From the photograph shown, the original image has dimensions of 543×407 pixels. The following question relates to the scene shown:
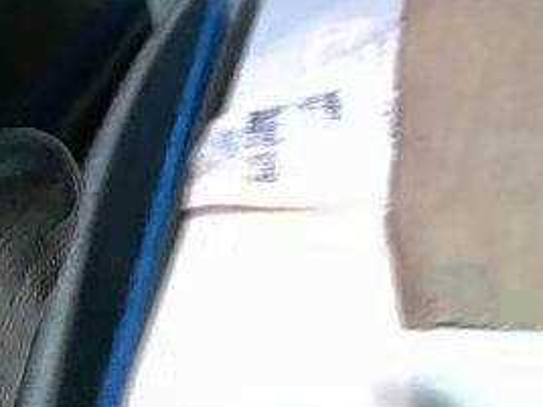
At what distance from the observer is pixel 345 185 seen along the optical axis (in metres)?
0.260

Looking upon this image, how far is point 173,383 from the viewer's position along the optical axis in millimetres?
201

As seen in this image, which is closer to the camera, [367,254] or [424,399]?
[424,399]

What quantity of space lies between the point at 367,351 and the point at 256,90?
0.497 feet

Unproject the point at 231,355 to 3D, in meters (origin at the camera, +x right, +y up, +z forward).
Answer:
(-0.010, -0.036, 0.206)

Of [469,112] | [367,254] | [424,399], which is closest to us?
[424,399]

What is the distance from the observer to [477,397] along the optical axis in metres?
0.190

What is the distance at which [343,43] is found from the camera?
1.179 ft

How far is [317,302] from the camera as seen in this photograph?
0.716 ft

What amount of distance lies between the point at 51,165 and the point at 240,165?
7.09 inches

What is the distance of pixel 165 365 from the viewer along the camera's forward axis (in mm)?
205

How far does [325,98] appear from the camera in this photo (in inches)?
12.31

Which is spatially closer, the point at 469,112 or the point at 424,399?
the point at 424,399

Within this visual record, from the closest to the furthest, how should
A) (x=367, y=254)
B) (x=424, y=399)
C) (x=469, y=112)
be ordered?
1. (x=424, y=399)
2. (x=367, y=254)
3. (x=469, y=112)

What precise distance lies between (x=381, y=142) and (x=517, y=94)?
0.059 m

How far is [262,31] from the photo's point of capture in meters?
0.389

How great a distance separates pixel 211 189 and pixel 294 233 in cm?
3.5

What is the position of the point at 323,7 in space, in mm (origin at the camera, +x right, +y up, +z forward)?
(25, 98, 406)

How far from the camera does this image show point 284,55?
356 millimetres

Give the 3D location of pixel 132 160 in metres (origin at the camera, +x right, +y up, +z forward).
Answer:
(-0.080, 0.024, 0.472)

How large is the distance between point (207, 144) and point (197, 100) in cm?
24.8

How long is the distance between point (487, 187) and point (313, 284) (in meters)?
0.067
